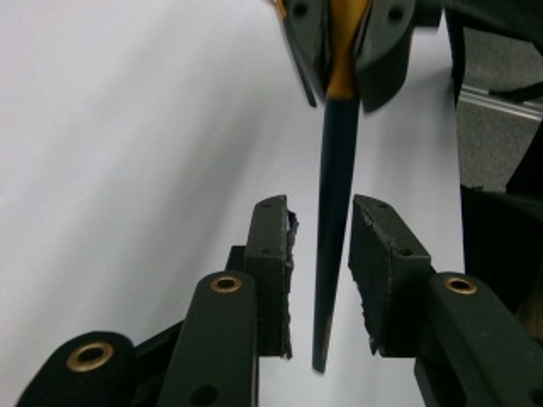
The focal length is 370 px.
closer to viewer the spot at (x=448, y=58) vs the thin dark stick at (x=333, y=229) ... thin dark stick at (x=333, y=229)
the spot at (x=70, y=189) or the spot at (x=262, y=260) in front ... spot at (x=262, y=260)
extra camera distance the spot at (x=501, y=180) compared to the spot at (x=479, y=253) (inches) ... 27.0
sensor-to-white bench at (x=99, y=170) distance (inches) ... 9.3
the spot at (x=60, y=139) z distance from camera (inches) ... 9.7
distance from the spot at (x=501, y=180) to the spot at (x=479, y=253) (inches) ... 32.9
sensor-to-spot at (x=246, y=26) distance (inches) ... 13.0
